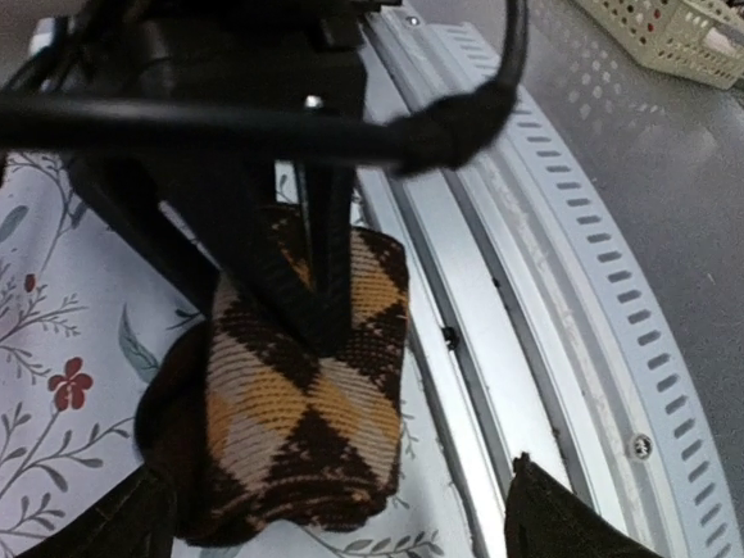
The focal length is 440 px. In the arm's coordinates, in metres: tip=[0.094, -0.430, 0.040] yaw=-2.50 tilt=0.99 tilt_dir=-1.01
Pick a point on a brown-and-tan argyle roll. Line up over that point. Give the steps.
Brown-and-tan argyle roll: pixel (296, 444)
Spot straight below the gripper: (338, 489)
Gap right in the image: about -0.010 m
Gap up in the image: about 0.009 m
Image right, in the arm's axes = (cos(yaw), sin(yaw)) = (cos(-2.50), sin(-2.50)) = (-0.801, -0.598)
Image up, in the arm's axes = (-sin(yaw), cos(yaw)) = (0.598, -0.801)
Move = gap right * image right + gap up * image up = -0.010 * (-0.801, -0.598) + 0.009 * (0.598, -0.801) = (0.013, -0.001) m
Target = tip + move = (0.094, -0.430) + (0.013, -0.001) = (0.107, -0.431) m
Distance to move = sqrt(0.013^2 + (-0.001)^2) = 0.013 m
Lined up before moving (within 0.02 m)? 0.013 < 0.02, so yes
